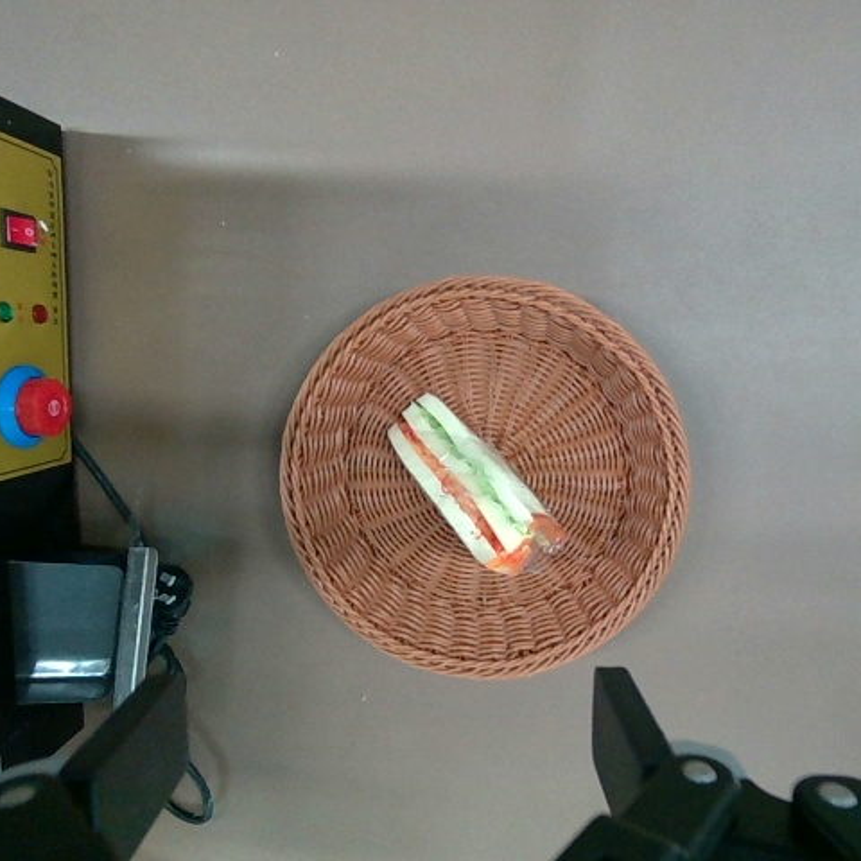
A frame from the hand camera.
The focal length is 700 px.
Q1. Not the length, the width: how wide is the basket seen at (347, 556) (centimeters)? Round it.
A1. 29

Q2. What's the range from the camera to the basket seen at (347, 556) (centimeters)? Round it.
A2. 53

